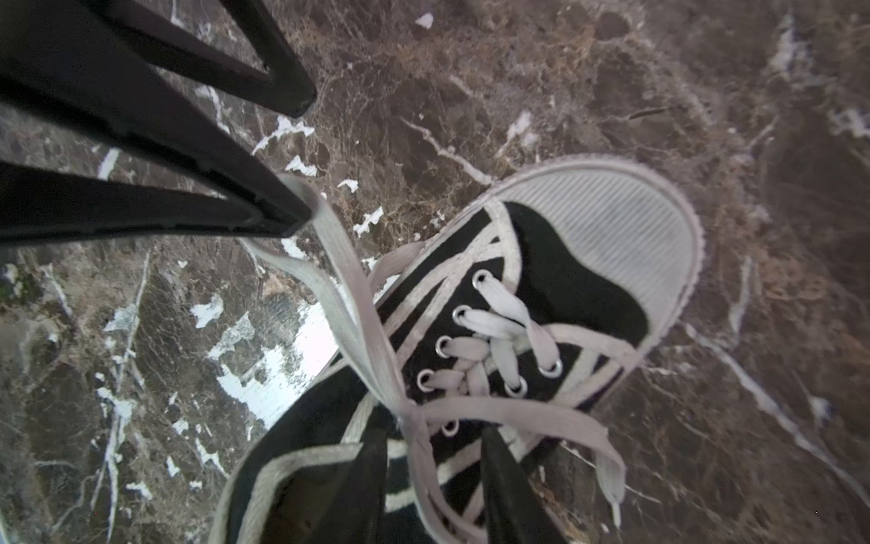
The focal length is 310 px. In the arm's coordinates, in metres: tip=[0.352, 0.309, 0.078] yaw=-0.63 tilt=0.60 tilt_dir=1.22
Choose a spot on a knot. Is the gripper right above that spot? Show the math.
Knot: at (409, 417)
Spot straight below the gripper: (434, 438)
Error right in the image ≈ -0.008 m
Error up in the image ≈ 0.007 m
Image right, in the arm's axes = (cos(yaw), sin(yaw)) = (cos(-0.63), sin(-0.63)) = (0.808, -0.589)
Image up, in the arm's axes = (-sin(yaw), cos(yaw)) = (0.589, 0.808)
Move = error right · image right + error up · image up = -0.008 · (0.808, -0.589) + 0.007 · (0.589, 0.808) = (-0.002, 0.010) m
New position = tip + move = (0.352, 0.309) + (-0.002, 0.010) = (0.350, 0.319) m
Length of the move = √((-0.002)² + 0.010²) = 0.010 m
Lined up (within 0.02 m)? 0.010 < 0.02, so yes
